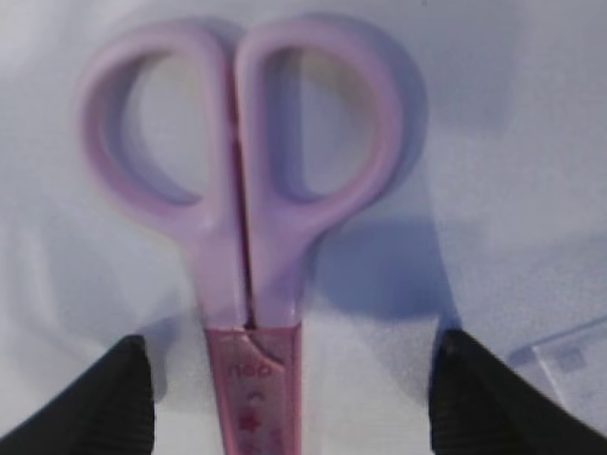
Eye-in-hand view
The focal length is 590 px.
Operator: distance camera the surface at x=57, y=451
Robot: Approximately 7.8 cm.
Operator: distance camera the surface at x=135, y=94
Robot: Approximately 9.9 cm.
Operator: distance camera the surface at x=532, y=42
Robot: Approximately 9.4 cm.
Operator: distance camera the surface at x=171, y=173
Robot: Approximately 10.5 cm.
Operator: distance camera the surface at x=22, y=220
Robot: Approximately 11.1 cm.
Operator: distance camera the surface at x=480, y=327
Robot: Approximately 11.7 cm.
